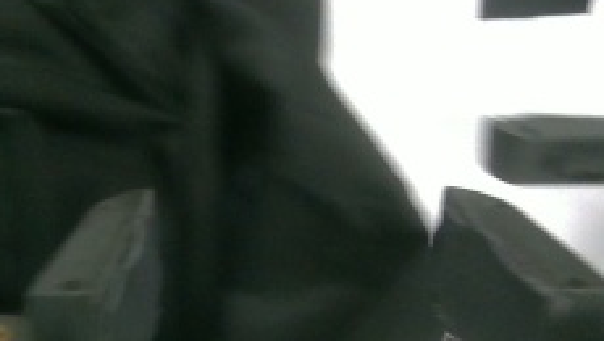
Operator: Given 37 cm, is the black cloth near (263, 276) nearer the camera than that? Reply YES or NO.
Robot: YES
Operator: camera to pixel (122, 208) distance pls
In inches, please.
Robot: about 3.6 in
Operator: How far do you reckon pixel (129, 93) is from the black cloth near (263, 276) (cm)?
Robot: about 8.9 cm
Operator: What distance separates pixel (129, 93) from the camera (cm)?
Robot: about 19.6 cm
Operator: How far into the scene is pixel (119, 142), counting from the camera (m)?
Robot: about 0.168 m
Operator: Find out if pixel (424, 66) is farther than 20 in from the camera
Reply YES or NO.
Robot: NO
